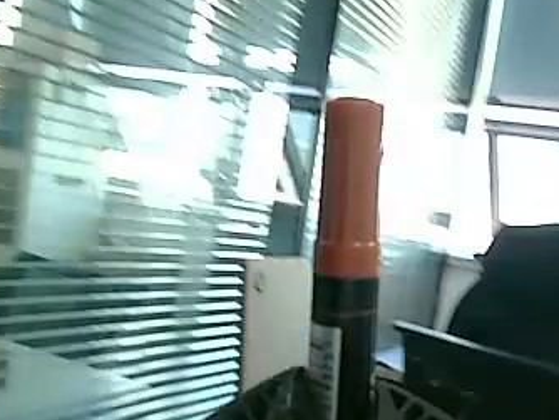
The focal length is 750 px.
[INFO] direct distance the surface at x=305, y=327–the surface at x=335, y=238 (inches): 48.2
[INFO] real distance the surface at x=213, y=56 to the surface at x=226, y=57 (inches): 1.1
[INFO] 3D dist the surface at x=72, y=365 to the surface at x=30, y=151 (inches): 11.1
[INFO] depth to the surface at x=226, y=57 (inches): 46.0
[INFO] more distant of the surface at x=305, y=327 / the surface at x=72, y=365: surface at x=305, y=327
